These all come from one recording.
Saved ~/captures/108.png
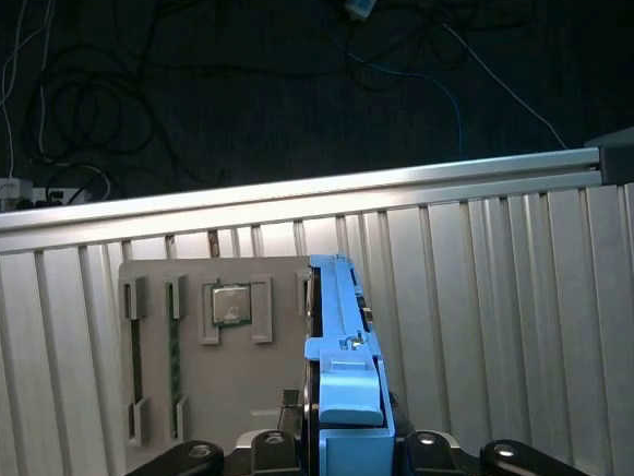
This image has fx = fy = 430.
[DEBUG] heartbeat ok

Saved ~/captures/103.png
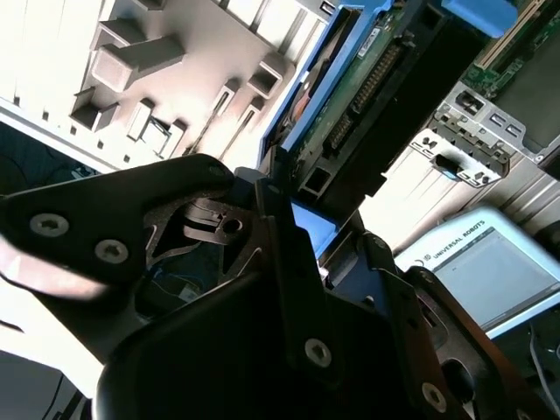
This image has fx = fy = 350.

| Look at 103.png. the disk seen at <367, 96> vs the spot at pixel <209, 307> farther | the disk seen at <367, 96> |
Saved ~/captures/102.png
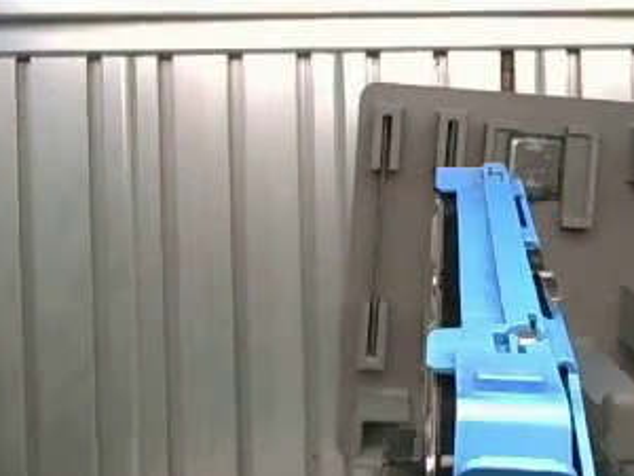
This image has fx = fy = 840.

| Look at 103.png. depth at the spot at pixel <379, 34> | 120 millimetres |
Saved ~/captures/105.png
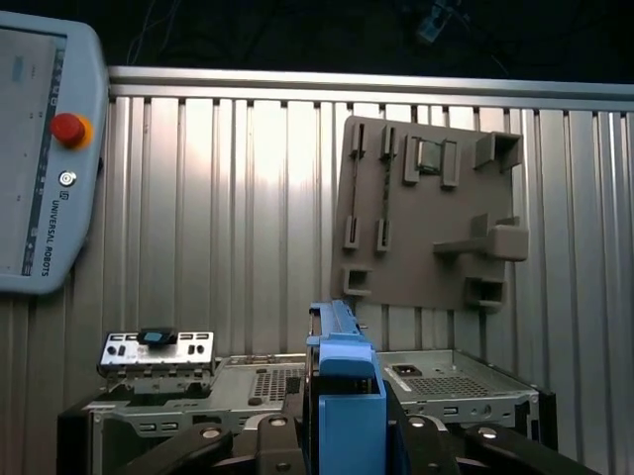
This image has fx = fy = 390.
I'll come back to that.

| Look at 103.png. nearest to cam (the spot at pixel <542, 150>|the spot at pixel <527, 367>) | the spot at pixel <542, 150> |
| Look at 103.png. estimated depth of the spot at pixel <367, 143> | 118 millimetres |
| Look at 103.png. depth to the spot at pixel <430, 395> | 74 millimetres |
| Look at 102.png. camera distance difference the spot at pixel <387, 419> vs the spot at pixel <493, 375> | 334 millimetres |
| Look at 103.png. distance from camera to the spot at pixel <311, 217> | 130 millimetres |
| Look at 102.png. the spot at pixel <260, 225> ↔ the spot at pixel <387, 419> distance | 133 millimetres |
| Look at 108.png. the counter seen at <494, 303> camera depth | 418 millimetres |
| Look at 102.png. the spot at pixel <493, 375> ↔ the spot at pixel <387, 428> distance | 355 millimetres |
